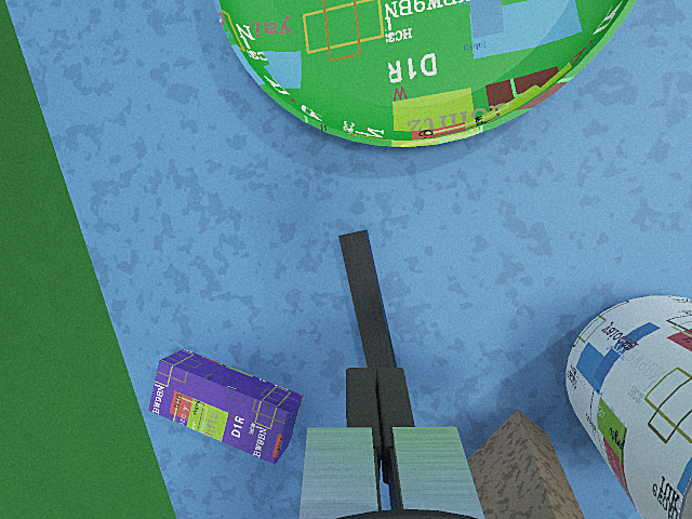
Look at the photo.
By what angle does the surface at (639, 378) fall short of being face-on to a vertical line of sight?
About 90°

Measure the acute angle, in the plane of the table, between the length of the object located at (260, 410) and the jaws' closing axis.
About 16°

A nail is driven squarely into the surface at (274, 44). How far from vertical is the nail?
About 35°

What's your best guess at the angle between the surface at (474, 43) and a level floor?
About 0°

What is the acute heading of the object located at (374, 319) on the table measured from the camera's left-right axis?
About 77°

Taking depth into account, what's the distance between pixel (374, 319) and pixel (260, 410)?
About 2.8in

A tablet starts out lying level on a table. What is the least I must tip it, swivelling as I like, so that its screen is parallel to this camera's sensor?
About 14°

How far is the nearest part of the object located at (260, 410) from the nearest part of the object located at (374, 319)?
About 1.5in

